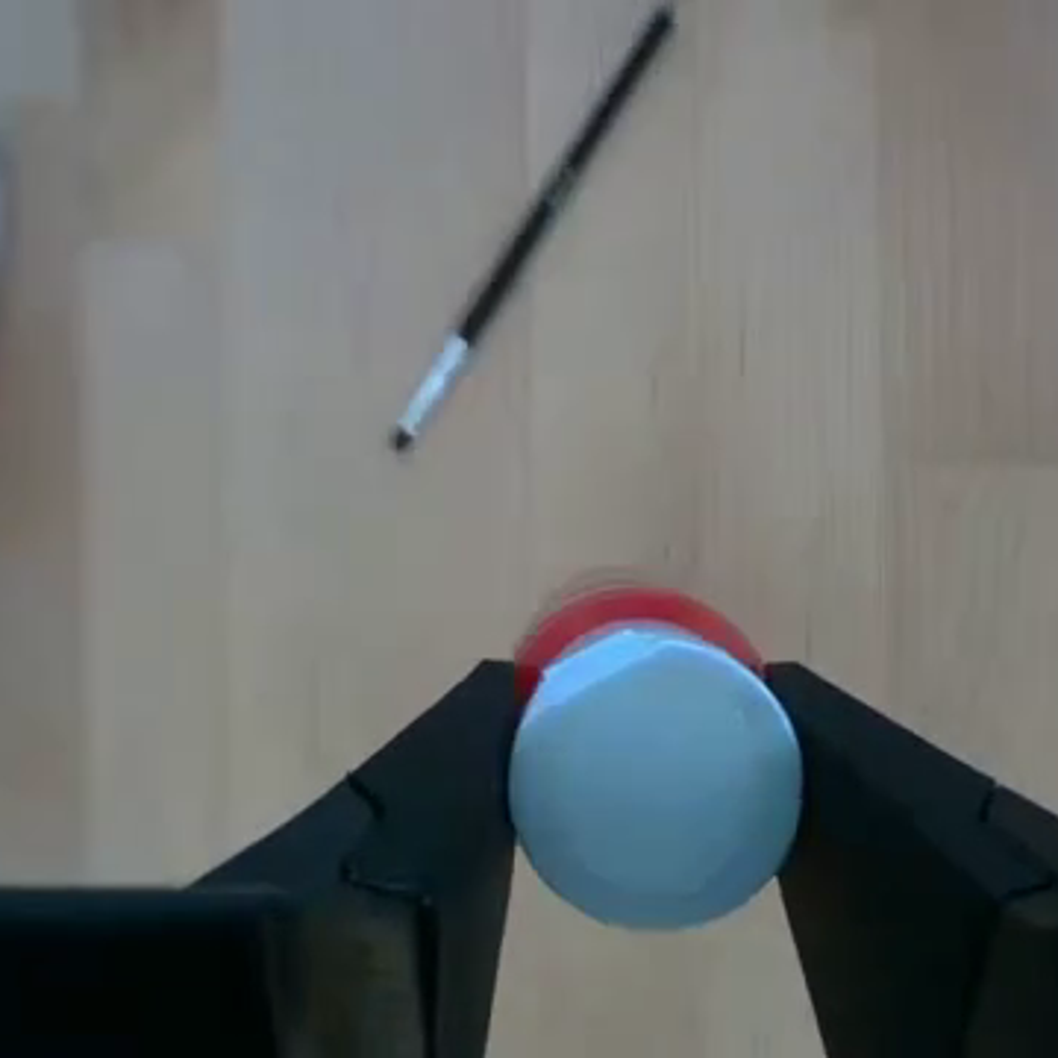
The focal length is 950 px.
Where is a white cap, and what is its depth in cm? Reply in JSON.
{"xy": [659, 745], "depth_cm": 8.4}
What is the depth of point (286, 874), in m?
0.06
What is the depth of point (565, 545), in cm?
26.5
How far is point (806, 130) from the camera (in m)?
0.25
